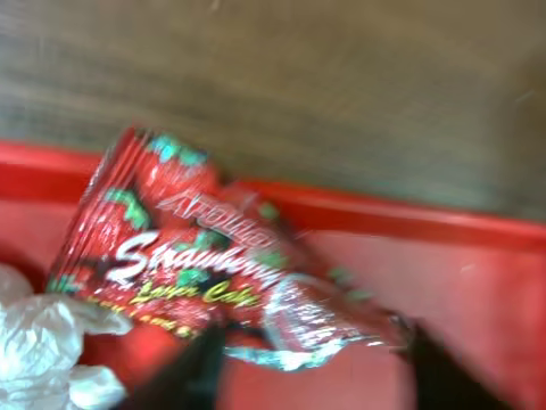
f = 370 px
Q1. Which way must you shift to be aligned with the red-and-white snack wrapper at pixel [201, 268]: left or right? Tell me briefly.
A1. Should be left.

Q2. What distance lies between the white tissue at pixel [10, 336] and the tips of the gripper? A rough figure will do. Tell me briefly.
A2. 0.07 meters away.

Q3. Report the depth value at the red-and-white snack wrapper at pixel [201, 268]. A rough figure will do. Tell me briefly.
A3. About 0.11 meters.

